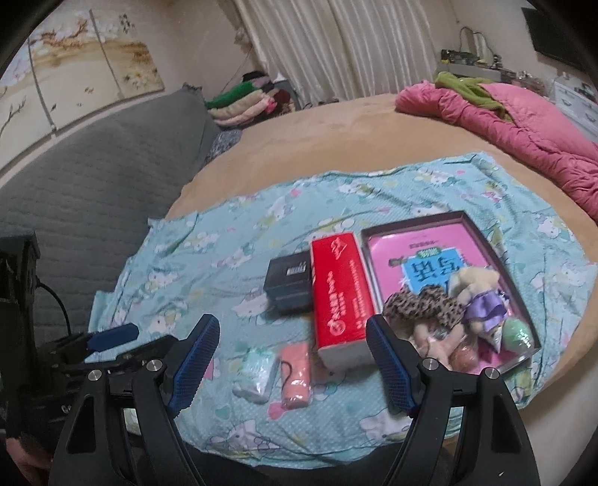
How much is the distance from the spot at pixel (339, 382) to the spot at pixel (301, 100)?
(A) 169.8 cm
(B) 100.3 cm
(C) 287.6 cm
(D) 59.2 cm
C

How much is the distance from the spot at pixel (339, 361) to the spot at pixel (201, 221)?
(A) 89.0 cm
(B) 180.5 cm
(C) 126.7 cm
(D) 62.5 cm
D

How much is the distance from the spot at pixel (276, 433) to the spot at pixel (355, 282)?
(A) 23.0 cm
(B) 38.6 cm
A

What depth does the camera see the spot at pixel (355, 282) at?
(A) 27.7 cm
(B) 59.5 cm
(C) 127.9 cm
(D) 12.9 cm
A

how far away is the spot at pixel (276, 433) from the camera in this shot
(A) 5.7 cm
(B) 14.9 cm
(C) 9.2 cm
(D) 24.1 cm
D

